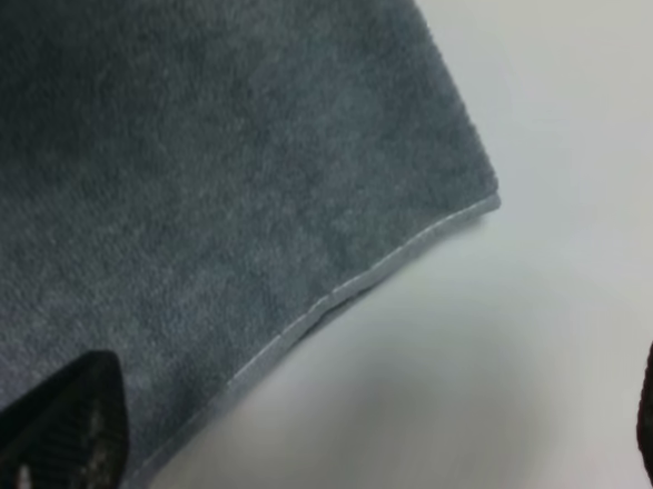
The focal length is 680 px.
Prompt: What advance is still needed to bring the fingertips level with the cloth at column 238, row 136? Tell me briefly.
Response: 10.2 cm ahead.

Prompt: I need to point straight at the cloth. How much left/right, how much up/down? Answer in a sentence.
Response: Jog 3.6 cm to the left and 1.9 cm up.

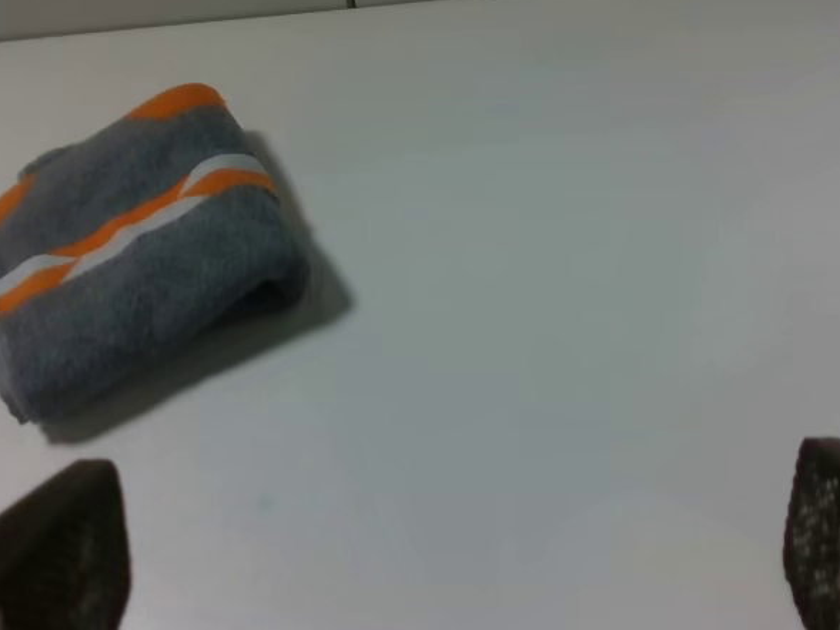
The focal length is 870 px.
Prompt: What advance is still needed to bring the fingertips level with the towel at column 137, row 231? Tell me briefly.
Response: 36.4 cm ahead.

